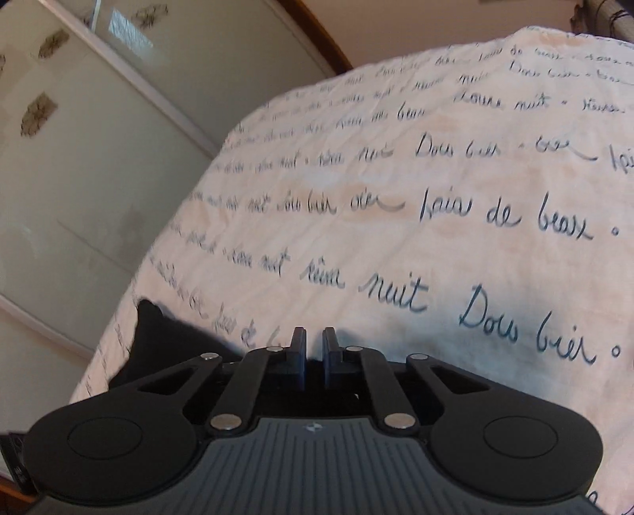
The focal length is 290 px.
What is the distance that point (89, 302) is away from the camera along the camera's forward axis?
0.687 m

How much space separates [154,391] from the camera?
0.069 metres

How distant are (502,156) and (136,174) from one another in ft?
2.983

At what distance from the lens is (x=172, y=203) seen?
83.6cm

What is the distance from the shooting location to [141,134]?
2.371ft

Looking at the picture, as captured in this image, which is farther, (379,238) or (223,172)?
(223,172)

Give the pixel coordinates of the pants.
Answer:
[159,336]

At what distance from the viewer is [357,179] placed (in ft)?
0.841

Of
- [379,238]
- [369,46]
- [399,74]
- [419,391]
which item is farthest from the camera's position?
[369,46]

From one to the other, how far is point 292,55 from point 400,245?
1.270 metres

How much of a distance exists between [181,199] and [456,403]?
95.7cm

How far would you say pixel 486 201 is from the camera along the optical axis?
0.168m

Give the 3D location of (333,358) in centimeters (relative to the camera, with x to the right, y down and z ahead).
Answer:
(0.5, 3.1, 9.8)

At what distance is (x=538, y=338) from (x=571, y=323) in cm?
2.0

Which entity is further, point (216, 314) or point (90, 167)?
point (90, 167)

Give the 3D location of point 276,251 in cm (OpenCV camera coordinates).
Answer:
(-3.9, -1.4, 27.2)

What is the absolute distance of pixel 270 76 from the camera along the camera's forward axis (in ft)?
3.301

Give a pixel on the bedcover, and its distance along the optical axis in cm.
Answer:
(435, 197), 19.5 cm

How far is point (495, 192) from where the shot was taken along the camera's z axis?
0.167 metres
